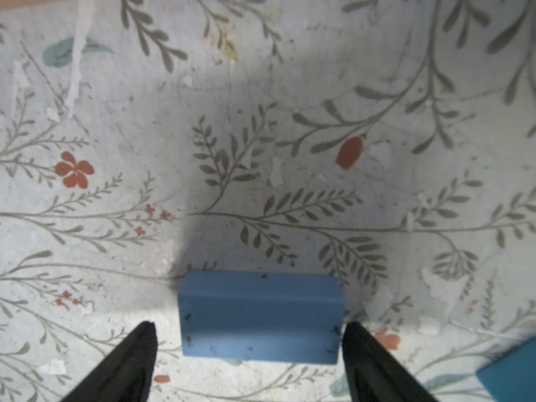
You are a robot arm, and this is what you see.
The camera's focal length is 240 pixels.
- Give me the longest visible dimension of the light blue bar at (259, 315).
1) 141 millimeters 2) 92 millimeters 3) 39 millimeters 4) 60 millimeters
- 4)
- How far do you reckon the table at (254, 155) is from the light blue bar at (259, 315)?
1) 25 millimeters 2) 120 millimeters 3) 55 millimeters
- 3)
